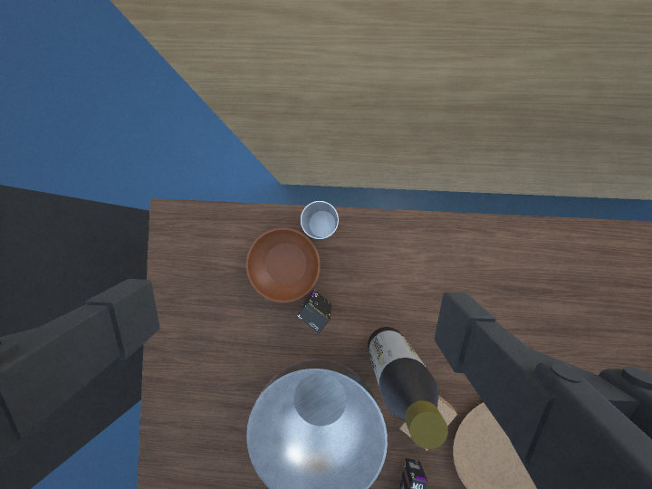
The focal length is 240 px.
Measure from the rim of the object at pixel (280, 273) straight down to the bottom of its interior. 2 centimetres
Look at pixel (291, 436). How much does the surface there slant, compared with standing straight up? 48 deg
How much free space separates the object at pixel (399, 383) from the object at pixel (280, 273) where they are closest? 11 centimetres
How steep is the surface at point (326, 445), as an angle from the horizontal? 42 deg
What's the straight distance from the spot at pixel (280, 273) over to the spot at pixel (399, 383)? 20 centimetres
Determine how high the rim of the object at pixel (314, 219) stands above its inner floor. 6 centimetres
